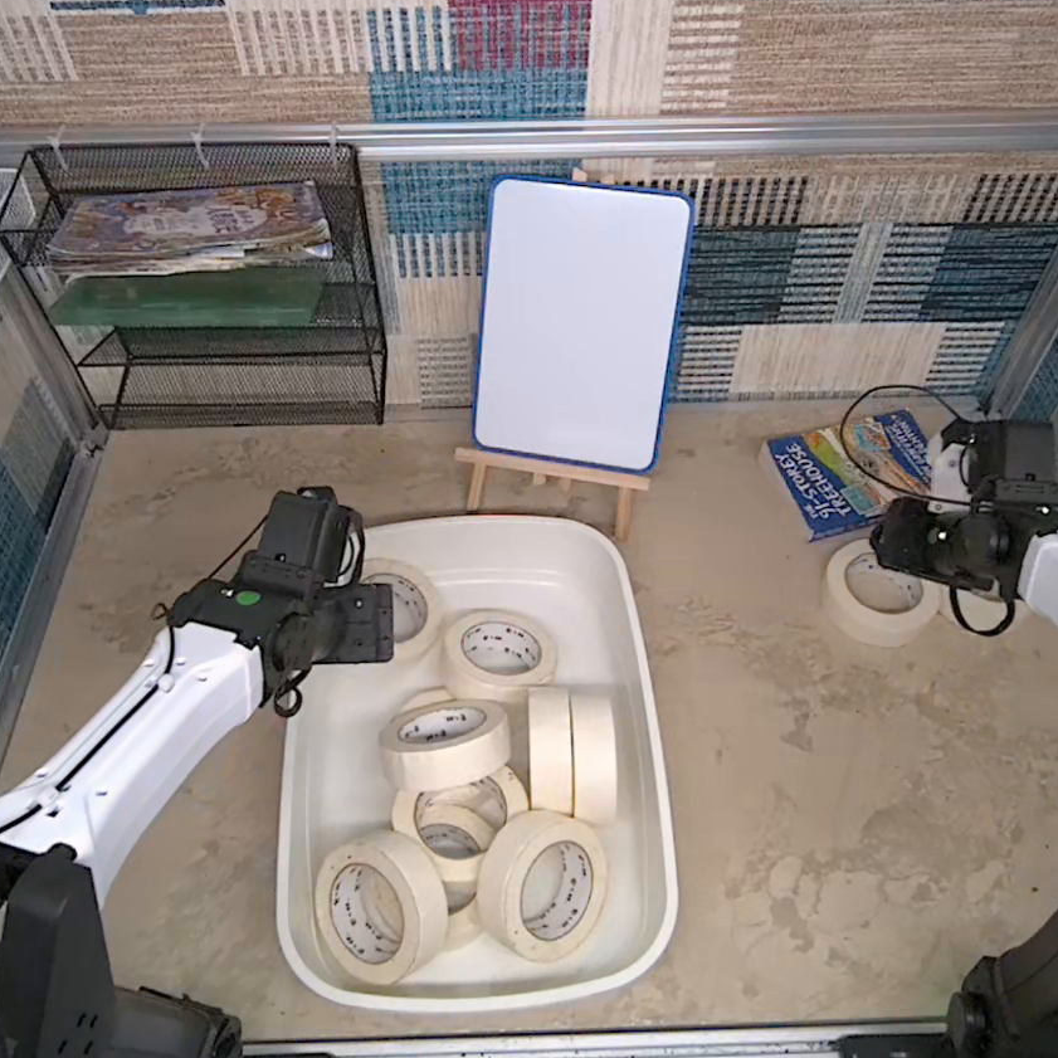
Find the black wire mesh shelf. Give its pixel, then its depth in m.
(238, 284), 1.060 m
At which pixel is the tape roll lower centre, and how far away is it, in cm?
(461, 822), 85.5 cm
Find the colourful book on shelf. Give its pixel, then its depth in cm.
(113, 229), 85.7 cm
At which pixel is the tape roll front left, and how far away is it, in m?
(376, 921), 0.832 m
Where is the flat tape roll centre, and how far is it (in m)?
(447, 742), 0.815 m
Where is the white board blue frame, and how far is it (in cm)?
(580, 305), 101.3 cm
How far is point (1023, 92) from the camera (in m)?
0.960
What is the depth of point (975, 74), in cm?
94.4
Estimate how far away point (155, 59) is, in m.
0.912
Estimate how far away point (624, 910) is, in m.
0.835
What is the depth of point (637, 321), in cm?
102.5
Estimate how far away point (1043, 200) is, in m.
1.059
